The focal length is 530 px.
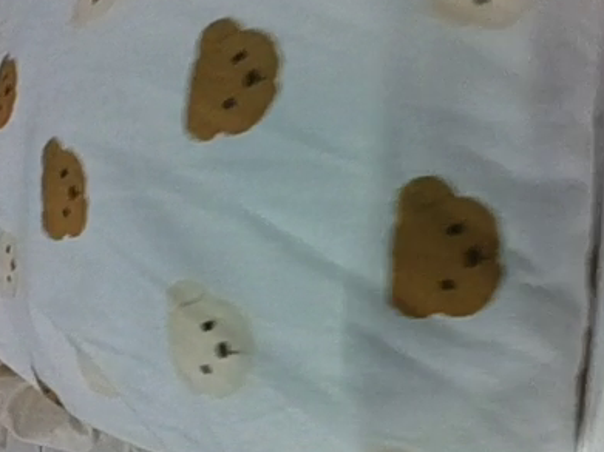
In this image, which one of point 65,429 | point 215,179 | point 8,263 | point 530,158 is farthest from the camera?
point 65,429

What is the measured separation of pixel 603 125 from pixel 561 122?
181 millimetres

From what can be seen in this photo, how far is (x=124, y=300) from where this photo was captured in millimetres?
178

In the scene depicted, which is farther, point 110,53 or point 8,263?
point 8,263

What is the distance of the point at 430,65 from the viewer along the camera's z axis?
0.438 ft

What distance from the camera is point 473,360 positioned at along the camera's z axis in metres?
0.138

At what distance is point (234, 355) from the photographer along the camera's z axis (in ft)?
0.521

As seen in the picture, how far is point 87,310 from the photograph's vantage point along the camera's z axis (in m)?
0.192

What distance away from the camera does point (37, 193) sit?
200 mm

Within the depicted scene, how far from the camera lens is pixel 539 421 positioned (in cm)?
13.7

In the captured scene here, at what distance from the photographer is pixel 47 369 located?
9.21 inches

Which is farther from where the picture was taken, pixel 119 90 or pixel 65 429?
pixel 65 429

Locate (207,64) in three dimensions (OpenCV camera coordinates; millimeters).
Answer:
(-29, -49, 156)

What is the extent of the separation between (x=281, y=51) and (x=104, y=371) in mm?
141

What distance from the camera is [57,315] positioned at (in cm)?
20.3

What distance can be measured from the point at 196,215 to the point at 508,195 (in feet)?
0.297

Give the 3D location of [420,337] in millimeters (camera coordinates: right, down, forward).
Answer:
(33, 31, 141)

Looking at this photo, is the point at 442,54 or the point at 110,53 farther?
the point at 110,53

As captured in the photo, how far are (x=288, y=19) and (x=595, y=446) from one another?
27.3 cm

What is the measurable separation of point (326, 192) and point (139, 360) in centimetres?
9.5

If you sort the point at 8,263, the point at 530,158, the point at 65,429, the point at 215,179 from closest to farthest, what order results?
the point at 530,158, the point at 215,179, the point at 8,263, the point at 65,429

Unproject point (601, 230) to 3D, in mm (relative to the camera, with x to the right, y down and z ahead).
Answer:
(169, 1, 268)

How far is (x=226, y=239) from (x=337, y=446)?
71 millimetres
